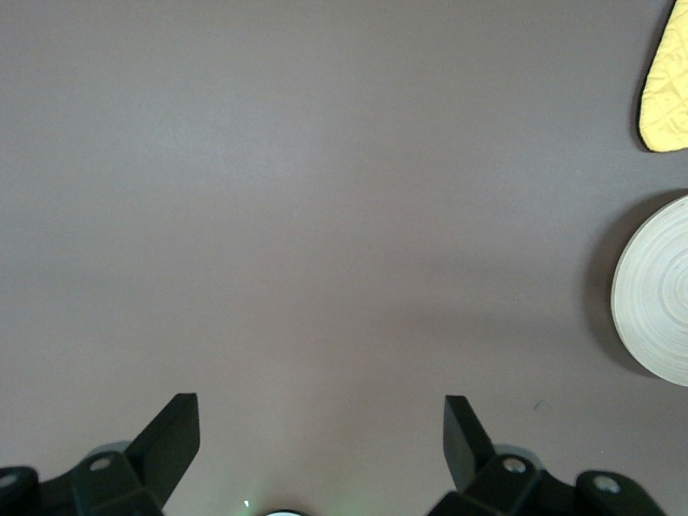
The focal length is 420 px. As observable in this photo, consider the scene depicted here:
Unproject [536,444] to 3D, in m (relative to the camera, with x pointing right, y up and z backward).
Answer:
(0.314, -0.301, -0.684)

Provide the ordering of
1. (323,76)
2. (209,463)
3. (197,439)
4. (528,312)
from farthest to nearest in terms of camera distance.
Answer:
(209,463) → (528,312) → (323,76) → (197,439)

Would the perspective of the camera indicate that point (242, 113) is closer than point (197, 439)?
No

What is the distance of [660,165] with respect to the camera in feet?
2.007

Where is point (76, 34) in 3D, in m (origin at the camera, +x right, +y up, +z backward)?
(-0.396, 0.334, -0.605)

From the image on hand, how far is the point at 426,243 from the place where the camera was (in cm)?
63.7

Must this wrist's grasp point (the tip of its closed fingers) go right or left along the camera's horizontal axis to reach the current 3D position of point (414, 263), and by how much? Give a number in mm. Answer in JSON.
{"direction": "right", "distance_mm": 113}

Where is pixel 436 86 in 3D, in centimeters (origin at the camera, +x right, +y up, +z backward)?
(13.0, 25.6, -60.3)

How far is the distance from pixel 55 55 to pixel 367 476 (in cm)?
81.9

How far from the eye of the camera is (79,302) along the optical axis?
667 millimetres

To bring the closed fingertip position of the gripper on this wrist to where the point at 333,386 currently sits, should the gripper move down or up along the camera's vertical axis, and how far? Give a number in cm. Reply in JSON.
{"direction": "down", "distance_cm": 13.9}

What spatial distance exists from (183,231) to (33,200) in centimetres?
23.9

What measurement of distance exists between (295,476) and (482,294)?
1.436 feet

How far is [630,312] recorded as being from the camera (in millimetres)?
622

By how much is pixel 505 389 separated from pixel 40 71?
866 millimetres

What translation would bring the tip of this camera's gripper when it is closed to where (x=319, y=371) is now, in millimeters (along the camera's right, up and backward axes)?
(-34, -114, -510)

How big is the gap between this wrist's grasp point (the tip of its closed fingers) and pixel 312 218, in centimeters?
49.0

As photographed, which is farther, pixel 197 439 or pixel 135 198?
pixel 135 198

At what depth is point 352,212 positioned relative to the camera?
63.2 centimetres

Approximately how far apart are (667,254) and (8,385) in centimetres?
106.4

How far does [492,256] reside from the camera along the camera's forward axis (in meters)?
0.638

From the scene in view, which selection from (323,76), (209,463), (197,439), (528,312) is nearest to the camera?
(197,439)

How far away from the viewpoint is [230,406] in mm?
687

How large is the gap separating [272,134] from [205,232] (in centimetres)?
18.1

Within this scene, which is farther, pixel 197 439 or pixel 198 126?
pixel 198 126

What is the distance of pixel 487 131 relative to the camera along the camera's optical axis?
24.03 inches

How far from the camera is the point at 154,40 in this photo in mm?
604
